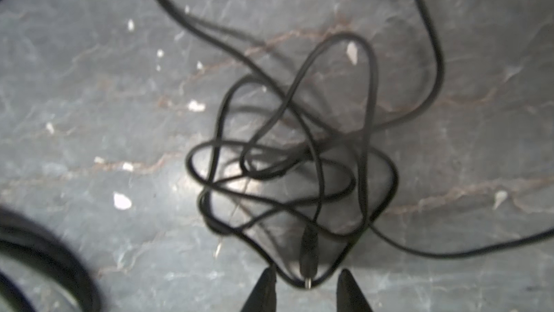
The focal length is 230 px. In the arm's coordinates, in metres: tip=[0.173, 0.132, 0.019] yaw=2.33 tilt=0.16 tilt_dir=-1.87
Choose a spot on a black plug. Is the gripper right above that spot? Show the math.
Black plug: at (308, 256)
Spot straight below the gripper: (306, 266)
Error right in the image ≈ 0.001 m
Error up in the image ≈ 0.005 m
Image right, in the arm's axes = (cos(yaw), sin(yaw)) = (cos(2.33), sin(2.33)) = (-0.688, 0.725)
Image up, in the arm's axes = (-sin(yaw), cos(yaw)) = (-0.725, -0.688)
Move = error right × image right + error up × image up = 0.001 × (-0.688, 0.725) + 0.005 × (-0.725, -0.688) = (-0.004, -0.003) m
New position = tip + move = (0.173, 0.132) + (-0.004, -0.003) = (0.169, 0.129) m
Length of the move = √((-0.004)² + (-0.003)²) = 0.005 m
Lined up (within 0.02 m)? 0.005 < 0.02, so yes
